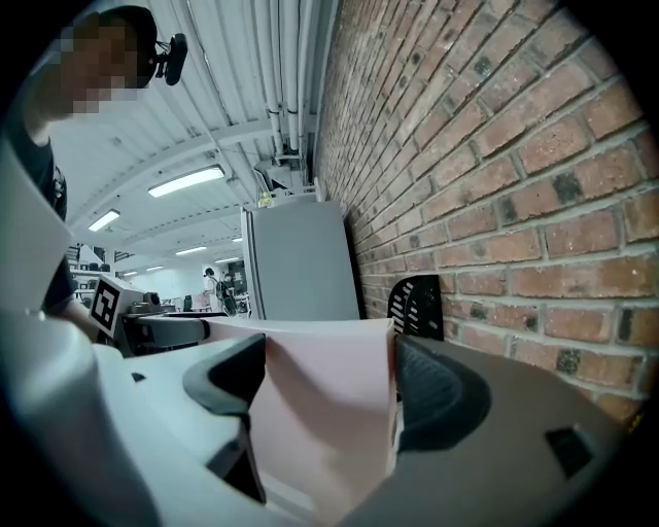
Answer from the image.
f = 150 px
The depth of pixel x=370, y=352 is 7cm.
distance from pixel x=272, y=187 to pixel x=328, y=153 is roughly 122cm
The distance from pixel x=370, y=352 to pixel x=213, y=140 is 207cm.
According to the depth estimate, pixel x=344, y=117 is 65cm from the camera.
